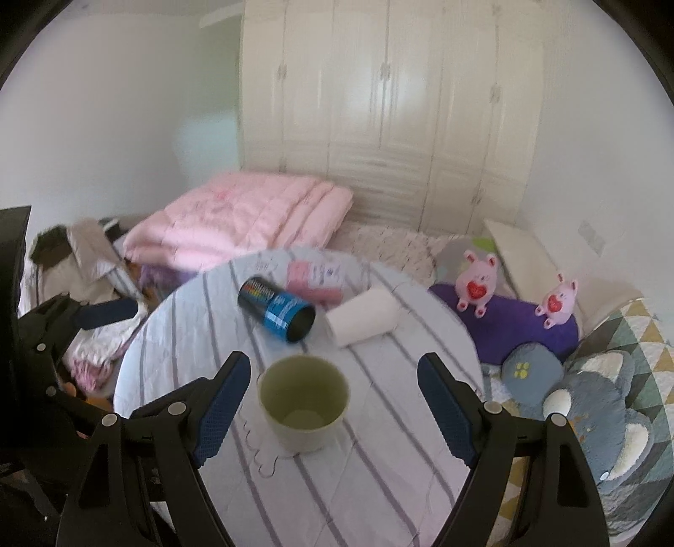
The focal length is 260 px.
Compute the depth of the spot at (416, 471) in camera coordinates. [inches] 8.7 in
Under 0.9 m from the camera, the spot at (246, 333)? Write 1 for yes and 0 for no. 1
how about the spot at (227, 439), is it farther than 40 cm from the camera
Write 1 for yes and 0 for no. 0
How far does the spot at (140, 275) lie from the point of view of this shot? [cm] 118.1 cm
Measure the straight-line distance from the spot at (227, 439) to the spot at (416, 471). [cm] 21.5 cm
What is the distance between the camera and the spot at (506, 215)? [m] 1.636 m
